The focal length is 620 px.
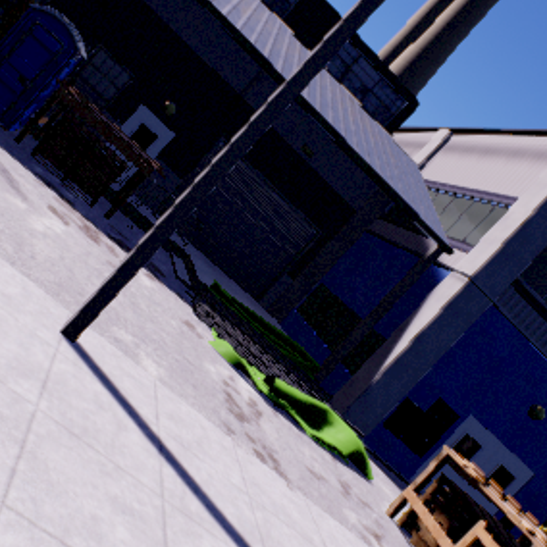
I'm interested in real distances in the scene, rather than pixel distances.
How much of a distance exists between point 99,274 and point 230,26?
7.68 metres

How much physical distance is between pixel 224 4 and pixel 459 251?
9.27 metres

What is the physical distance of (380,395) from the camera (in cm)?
1630

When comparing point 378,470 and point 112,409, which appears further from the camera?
point 378,470

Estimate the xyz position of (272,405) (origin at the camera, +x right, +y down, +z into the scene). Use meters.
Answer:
(-0.05, 2.58, 12.24)

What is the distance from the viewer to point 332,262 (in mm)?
22999

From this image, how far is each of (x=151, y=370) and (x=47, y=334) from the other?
90.7 inches

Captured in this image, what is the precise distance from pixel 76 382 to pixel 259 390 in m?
6.80

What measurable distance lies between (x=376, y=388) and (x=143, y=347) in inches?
352

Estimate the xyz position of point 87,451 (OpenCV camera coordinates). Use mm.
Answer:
(-1462, 1385, 4790)

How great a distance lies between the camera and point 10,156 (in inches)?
491

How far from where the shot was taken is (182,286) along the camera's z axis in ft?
51.4

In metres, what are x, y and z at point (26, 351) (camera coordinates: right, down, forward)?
(-2.20, 0.68, 5.37)

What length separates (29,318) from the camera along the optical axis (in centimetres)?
602

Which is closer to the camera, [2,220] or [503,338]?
[2,220]

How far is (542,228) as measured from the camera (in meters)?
16.1

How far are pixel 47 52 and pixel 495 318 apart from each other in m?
13.3

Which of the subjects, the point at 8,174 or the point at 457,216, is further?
the point at 457,216

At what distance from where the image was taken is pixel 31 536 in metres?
3.51

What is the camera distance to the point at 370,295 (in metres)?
19.9

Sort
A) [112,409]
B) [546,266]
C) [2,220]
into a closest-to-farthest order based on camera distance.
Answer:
[112,409] < [2,220] < [546,266]

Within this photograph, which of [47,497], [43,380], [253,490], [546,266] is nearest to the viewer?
[47,497]

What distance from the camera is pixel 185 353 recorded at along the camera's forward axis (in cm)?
1033
